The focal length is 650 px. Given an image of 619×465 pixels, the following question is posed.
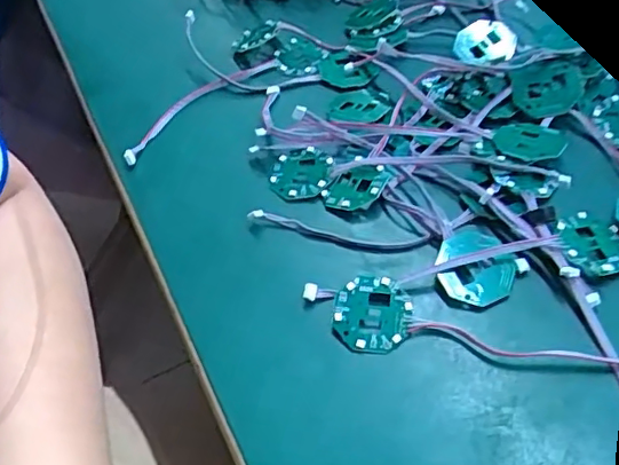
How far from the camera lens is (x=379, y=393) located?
26.6 centimetres

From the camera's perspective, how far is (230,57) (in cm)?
40.8

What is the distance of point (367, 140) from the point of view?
341mm

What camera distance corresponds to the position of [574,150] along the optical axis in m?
0.33

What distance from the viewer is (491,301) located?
28.8 cm

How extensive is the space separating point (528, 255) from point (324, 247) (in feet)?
0.31

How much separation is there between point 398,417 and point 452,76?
19.5cm

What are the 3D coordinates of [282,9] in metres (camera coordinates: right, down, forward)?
(-0.018, -0.144, 0.420)

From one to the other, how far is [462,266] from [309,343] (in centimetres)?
7.7

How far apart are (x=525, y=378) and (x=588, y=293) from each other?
49 mm

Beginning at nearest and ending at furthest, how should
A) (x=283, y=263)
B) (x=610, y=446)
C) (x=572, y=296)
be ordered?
(x=610, y=446) < (x=572, y=296) < (x=283, y=263)

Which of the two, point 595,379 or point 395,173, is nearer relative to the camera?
point 595,379

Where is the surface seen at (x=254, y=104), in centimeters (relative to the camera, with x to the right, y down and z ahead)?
(-3.2, -7.5, 38.2)

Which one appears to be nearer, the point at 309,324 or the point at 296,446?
the point at 296,446

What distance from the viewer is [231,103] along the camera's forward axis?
0.39 meters

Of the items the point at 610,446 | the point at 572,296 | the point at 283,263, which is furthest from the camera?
the point at 283,263

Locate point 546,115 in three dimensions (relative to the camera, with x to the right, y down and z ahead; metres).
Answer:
(0.126, -0.063, 0.346)

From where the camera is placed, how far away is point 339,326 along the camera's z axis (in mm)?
283

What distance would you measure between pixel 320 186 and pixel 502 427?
5.68 inches

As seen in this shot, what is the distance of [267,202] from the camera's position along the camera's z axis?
1.092 ft

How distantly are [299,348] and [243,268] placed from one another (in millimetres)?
51

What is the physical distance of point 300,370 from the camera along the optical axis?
0.28 m
